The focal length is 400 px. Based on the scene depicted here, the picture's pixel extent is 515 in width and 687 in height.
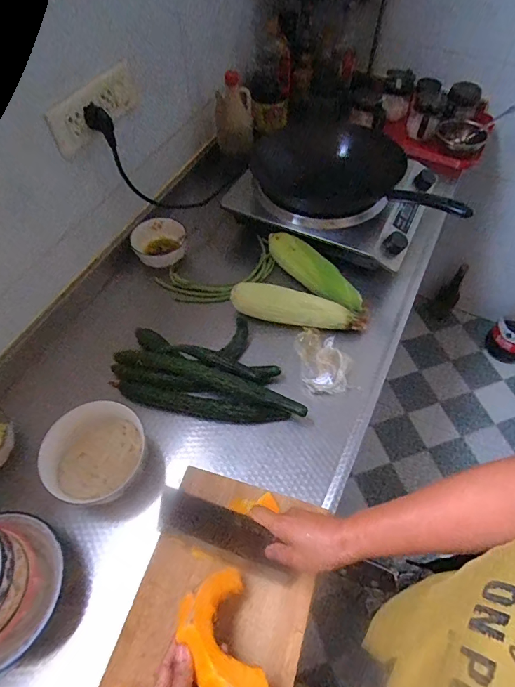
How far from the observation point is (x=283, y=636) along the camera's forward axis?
505 millimetres

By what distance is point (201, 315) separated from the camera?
80.2cm

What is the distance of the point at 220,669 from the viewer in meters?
0.414

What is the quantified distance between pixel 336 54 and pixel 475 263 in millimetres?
851

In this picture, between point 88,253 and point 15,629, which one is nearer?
point 15,629

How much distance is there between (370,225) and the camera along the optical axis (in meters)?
0.802

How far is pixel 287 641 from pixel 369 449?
957 mm

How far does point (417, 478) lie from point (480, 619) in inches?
48.42

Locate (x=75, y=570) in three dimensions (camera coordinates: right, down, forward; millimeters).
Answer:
(-257, 320, 572)

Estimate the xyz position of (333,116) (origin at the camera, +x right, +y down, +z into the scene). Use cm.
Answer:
(21.0, -62.7, 111.8)

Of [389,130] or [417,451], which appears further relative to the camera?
[417,451]

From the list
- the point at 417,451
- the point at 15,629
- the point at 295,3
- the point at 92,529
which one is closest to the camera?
the point at 15,629

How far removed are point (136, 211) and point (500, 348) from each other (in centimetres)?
143.5

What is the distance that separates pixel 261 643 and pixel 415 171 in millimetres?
1016

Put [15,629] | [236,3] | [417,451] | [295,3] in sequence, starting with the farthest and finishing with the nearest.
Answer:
[417,451], [295,3], [236,3], [15,629]

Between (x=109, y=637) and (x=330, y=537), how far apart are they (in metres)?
0.348

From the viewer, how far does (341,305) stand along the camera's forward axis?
75.5 cm

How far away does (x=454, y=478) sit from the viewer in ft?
1.297

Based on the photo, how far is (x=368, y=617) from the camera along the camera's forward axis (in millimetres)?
1140

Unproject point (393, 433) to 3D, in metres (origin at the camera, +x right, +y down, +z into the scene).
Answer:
(0.483, 0.321, 1.439)

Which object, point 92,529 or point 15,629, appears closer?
point 15,629

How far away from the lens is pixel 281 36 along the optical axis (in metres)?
1.042

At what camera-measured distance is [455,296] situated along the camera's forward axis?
1.678 m
